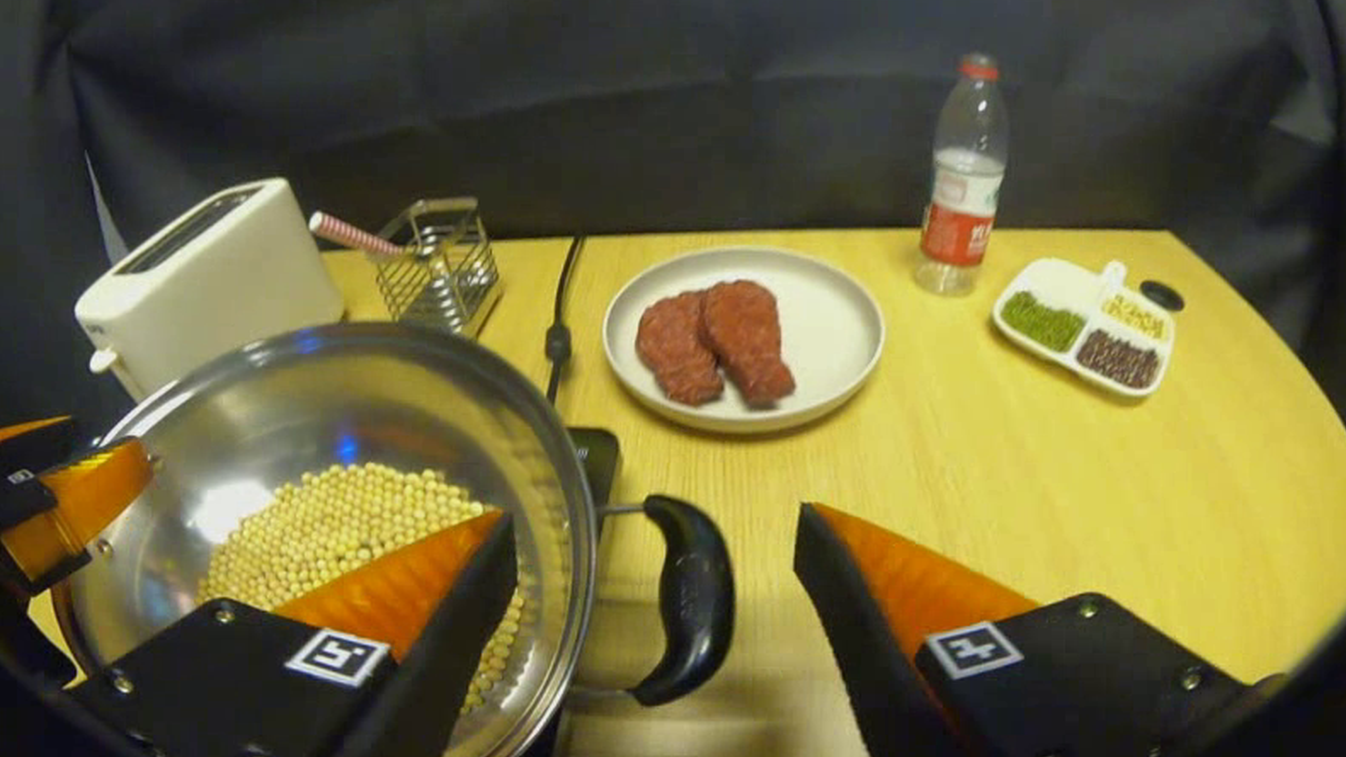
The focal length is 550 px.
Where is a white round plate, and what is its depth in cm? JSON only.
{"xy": [827, 308], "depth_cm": 41.9}
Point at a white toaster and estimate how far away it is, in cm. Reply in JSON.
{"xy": [223, 283], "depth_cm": 30.1}
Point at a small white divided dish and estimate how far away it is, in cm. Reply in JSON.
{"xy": [1062, 283], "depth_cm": 39.5}
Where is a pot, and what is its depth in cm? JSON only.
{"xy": [344, 393], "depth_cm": 25.4}
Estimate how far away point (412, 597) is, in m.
0.093
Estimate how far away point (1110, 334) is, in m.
0.331
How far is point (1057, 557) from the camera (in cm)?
20.7
